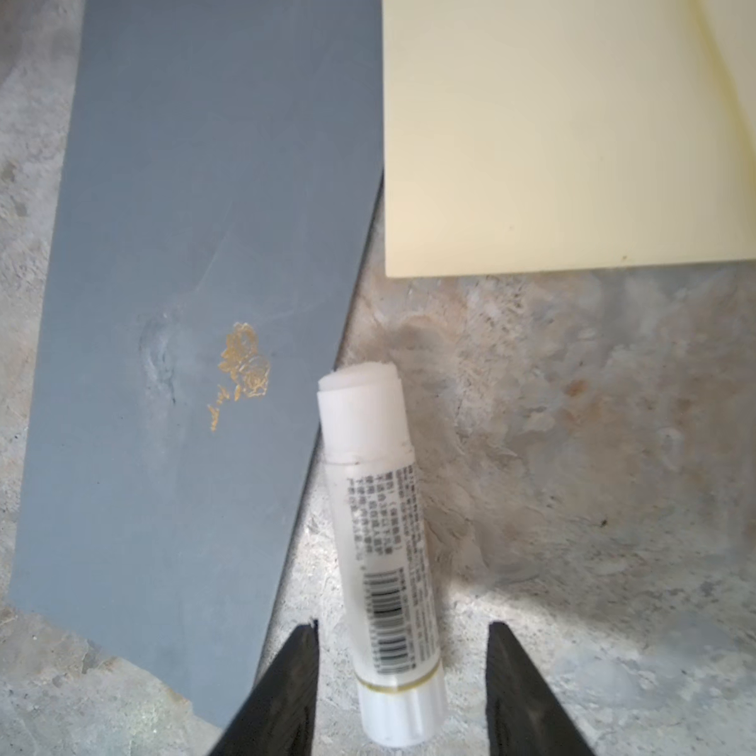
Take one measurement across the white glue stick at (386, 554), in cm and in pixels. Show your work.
Real size ≈ 2.3 cm
Endpoints: (339, 561), (425, 549)
Apparent size = √((425 − 339)² + (561 − 549)²) = 87 px
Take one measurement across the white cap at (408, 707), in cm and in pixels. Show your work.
Real size ≈ 2.4 cm
Endpoints: (361, 717), (446, 701)
Apparent size = √((446 − 361)² + (717 − 701)²) = 86 px
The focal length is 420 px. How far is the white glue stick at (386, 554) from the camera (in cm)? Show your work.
Depth = focal length × real size / apparent size = 420 × 2.3 / 87 = 11.1 cm
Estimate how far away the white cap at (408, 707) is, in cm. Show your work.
Depth = focal length × real size / apparent size = 420 × 2.4 / 86 = 11.7 cm
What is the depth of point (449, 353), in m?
0.123
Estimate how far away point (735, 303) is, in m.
0.105
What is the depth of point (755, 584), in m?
0.110
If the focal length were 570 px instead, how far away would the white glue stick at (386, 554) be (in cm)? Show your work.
Depth = focal length × real size / apparent size = 570 × 2.3 / 87 = 15.1 cm
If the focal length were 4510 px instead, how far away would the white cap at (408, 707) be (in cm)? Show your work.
Depth = focal length × real size / apparent size = 4510 × 2.4 / 86 = 125.9 cm
